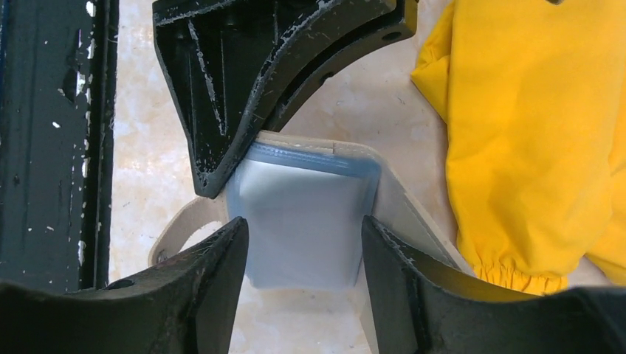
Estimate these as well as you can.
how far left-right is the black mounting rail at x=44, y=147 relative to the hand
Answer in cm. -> left by 19.9
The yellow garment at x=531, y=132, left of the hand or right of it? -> right
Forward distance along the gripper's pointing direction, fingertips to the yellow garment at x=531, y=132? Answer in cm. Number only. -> 9.2
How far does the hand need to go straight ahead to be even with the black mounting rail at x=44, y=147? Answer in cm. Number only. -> 9.2
